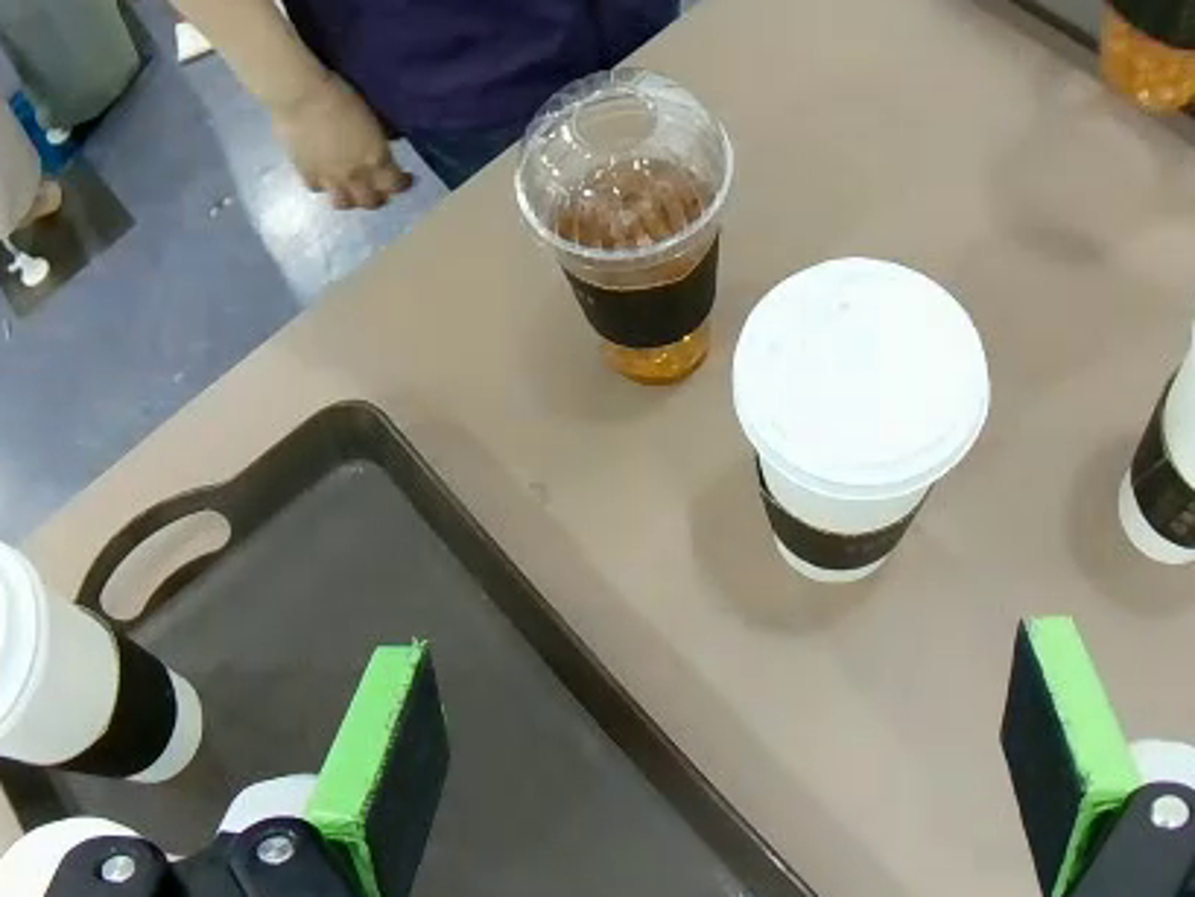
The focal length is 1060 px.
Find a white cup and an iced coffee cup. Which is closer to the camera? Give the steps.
White cup: pixel (860, 357), depth ~ 34.9 cm
Iced coffee cup: pixel (626, 165), depth ~ 43.3 cm
Depths: 34.9 < 43.3
Closer: white cup
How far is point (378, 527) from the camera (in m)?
0.543
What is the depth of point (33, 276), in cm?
194.4
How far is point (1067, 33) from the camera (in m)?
0.586
